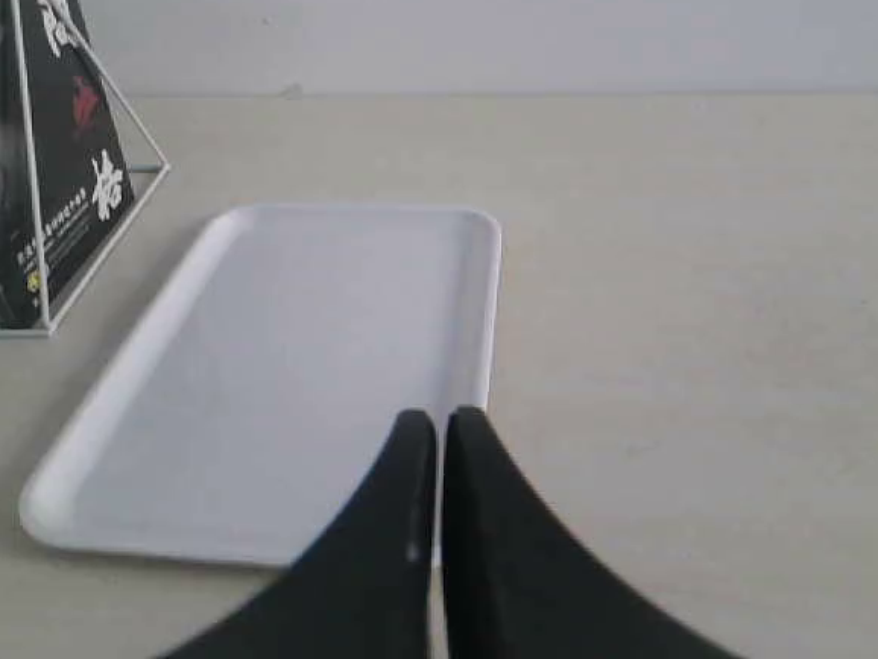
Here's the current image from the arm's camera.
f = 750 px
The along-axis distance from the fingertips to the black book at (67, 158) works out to 13.9 in.
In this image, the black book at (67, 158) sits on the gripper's left.
